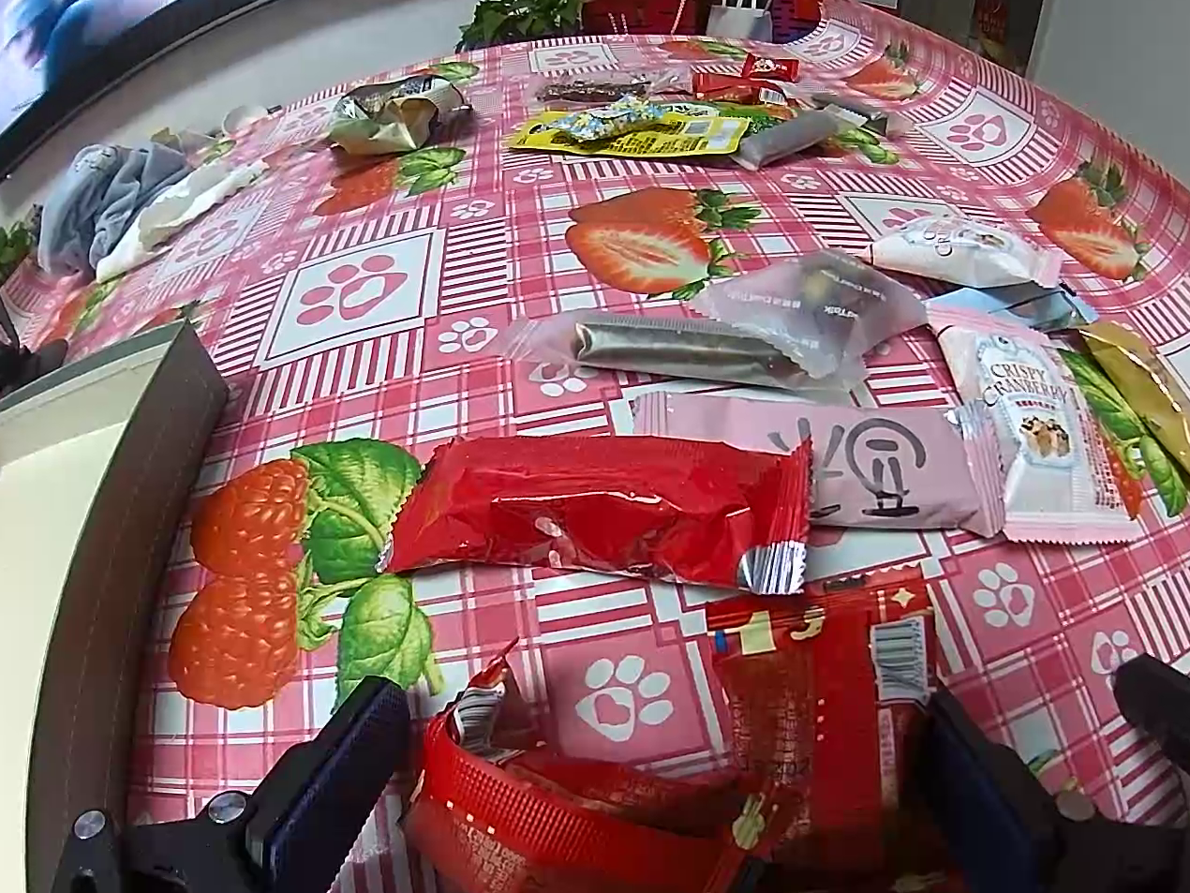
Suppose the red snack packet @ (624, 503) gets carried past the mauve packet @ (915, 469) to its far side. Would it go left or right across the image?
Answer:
right
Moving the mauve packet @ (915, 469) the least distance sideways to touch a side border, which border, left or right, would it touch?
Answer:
right
